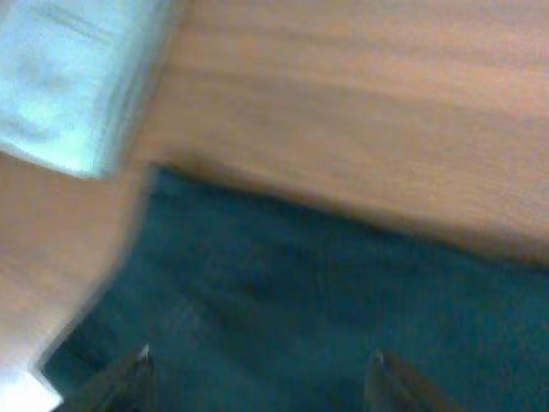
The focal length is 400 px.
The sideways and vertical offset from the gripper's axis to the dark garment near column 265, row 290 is 0.3 cm to the right and 11.1 cm down.
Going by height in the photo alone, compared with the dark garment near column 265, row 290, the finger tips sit lower.
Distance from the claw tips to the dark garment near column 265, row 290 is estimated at 22.6 cm.
